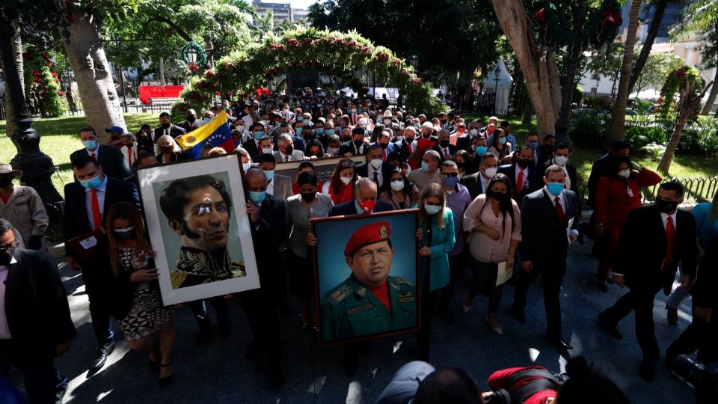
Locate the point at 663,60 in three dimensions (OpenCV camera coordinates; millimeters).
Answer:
(33800, -15718, 43500)

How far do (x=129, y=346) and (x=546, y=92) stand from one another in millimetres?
11985

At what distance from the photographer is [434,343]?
439 centimetres

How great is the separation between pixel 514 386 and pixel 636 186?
4872 mm

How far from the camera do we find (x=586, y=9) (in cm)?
1116

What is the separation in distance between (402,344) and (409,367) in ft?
7.29

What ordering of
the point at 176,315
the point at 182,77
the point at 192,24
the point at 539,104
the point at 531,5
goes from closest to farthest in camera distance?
the point at 176,315 < the point at 539,104 < the point at 531,5 < the point at 192,24 < the point at 182,77

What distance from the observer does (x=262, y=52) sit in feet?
42.6

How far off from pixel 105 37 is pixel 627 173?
34.3 metres

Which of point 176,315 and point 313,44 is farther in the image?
point 313,44

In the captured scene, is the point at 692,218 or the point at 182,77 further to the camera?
the point at 182,77

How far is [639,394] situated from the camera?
12.1ft

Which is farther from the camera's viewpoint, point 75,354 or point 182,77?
point 182,77

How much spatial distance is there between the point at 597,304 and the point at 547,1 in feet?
29.9

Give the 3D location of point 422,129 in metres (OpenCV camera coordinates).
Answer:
(1.42, -1.64, 8.84)

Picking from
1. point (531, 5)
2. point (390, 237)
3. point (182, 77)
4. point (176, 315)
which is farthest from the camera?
point (182, 77)

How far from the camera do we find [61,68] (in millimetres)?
39938

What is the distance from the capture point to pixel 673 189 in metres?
3.82

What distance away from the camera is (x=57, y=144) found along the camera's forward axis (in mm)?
15242

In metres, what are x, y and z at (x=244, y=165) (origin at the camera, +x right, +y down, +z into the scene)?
(-1.62, -0.51, 5.53)

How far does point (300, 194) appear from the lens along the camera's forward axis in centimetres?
435

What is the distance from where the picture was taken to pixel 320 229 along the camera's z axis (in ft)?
11.3

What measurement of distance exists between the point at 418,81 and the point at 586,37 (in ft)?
19.8
